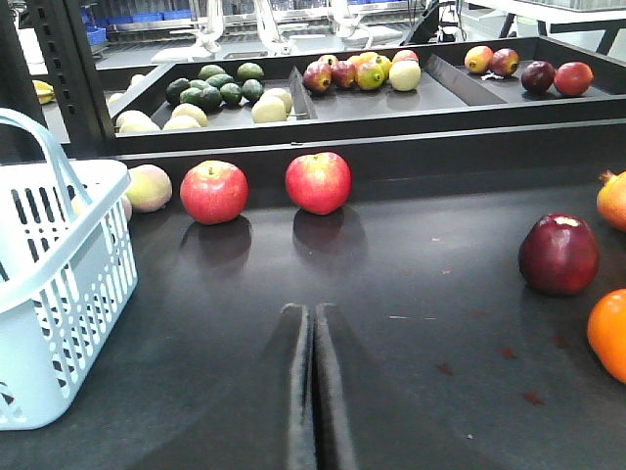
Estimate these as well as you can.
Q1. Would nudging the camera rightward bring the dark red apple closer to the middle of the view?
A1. yes

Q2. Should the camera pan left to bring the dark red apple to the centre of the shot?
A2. no

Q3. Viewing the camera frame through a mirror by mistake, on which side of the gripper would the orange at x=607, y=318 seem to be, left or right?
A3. left

